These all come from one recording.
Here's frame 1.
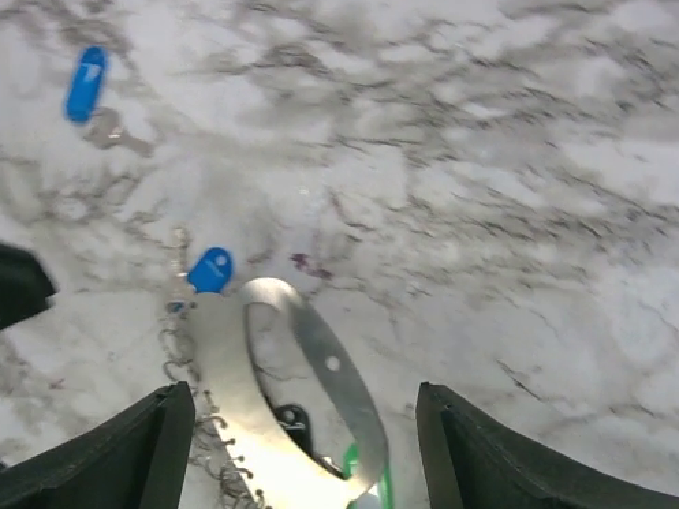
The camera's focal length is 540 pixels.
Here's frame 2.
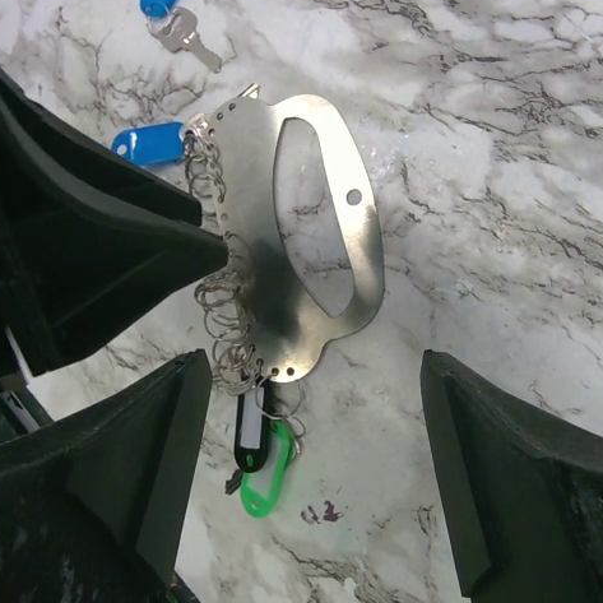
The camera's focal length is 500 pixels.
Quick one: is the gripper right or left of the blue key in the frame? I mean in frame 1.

Right.

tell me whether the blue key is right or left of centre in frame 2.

Left.

